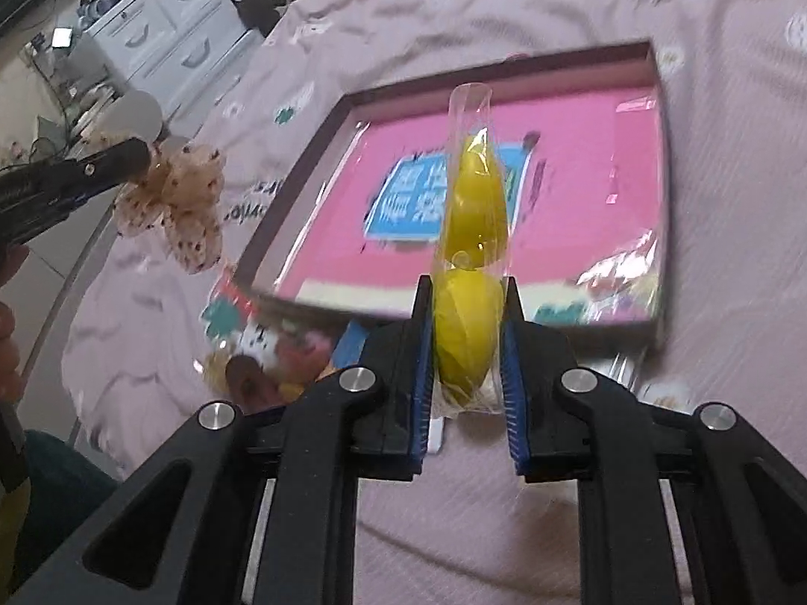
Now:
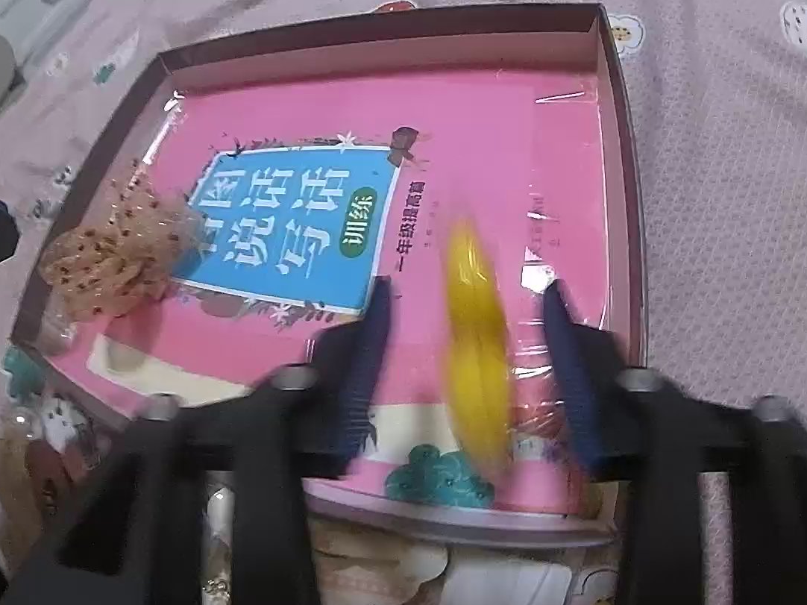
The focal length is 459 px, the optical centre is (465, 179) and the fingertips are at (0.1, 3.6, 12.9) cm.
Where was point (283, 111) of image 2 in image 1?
[445, 129]
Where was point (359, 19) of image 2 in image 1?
[495, 66]
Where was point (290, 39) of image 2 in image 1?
[445, 82]
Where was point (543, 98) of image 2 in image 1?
[620, 107]
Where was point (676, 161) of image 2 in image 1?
[703, 132]
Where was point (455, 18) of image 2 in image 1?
[559, 60]
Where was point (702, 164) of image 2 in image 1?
[721, 132]
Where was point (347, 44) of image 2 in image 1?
[487, 82]
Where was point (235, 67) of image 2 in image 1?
[403, 103]
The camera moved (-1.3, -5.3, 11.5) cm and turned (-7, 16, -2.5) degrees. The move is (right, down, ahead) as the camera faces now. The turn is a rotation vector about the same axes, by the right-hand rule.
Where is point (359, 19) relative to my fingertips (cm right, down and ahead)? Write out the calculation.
In image 1: (495, 66)
Lens distortion: too large to triangulate
Estimated depth: about 23.9 cm
Right of the camera: about -5.9 cm
Down from the camera: about -8.9 cm
From the fingertips = (right, down, depth) - fingertips = (-5.9, -8.9, 23.9) - (0.1, 3.6, 12.9) = (-6.0, -12.5, 11.0) cm
If I closed now, would that point be between the fingertips? no
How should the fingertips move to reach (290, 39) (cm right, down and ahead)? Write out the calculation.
In image 1: (445, 82)
Lens distortion: too large to triangulate
Estimated depth: about 25.4 cm
Right of the camera: about -10.6 cm
Down from the camera: about -8.4 cm
From the fingertips = (right, down, depth) - fingertips = (-10.6, -8.4, 25.4) - (0.1, 3.6, 12.9) = (-10.7, -12.0, 12.5) cm
If I closed now, would that point be between the fingertips? no
